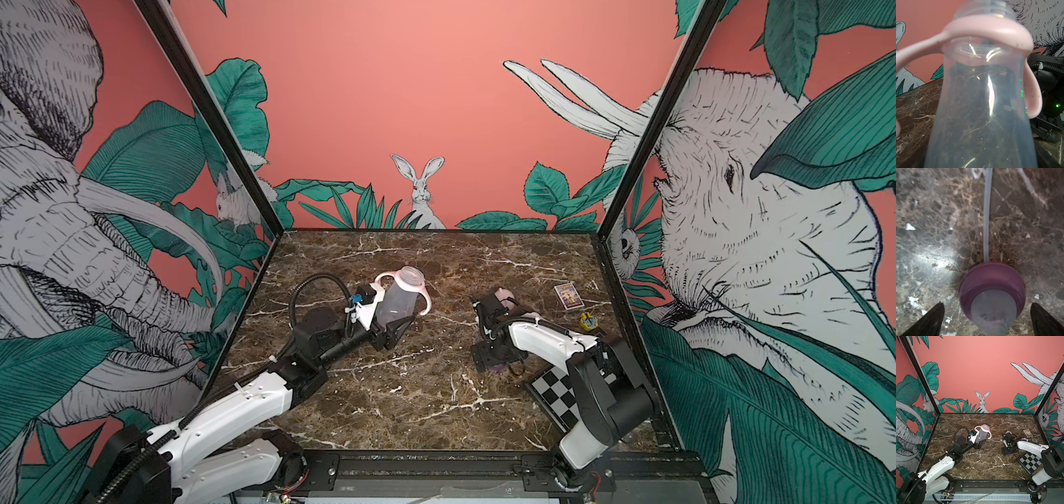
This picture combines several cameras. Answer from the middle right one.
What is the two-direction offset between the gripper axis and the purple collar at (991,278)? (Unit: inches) 0.1 in to the right; 1.4 in up
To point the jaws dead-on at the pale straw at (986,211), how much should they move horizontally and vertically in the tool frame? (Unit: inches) 0.0 in to the left; 3.2 in up
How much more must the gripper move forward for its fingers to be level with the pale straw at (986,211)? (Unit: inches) around 1.1 in
